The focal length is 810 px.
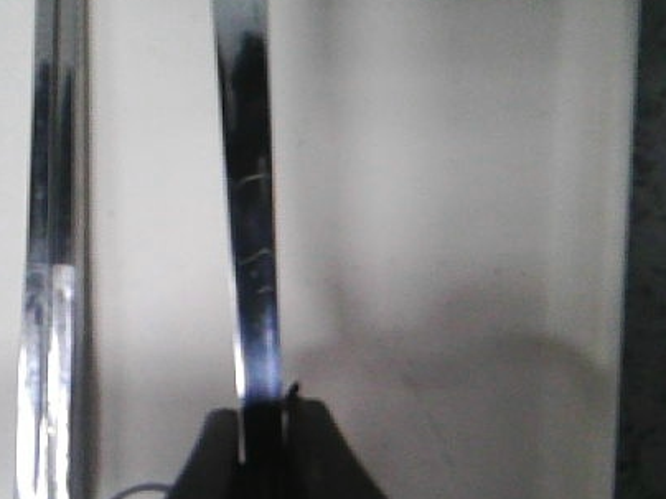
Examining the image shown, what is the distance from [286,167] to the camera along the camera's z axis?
0.462 ft

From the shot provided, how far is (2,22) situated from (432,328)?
0.095 metres

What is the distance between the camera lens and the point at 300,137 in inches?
5.53

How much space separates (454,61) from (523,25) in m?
0.012

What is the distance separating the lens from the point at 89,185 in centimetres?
14.4

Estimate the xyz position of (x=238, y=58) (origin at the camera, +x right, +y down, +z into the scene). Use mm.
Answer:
(-14, -28, 120)

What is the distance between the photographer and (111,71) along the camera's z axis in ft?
0.469

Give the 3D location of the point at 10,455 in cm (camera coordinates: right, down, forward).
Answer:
(-5.9, 3.8, 14.6)

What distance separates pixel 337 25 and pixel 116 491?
91mm

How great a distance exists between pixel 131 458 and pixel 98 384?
0.015 m

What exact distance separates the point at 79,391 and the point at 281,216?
0.048 meters

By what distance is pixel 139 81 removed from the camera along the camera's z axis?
0.143m

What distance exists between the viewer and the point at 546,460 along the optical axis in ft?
0.451

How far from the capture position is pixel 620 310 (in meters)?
0.136

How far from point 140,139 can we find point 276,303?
4.1 centimetres

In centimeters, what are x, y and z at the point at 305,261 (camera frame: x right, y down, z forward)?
(-0.5, 0.2, 14.1)

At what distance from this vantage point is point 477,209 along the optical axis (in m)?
0.139

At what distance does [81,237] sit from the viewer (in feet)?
0.469
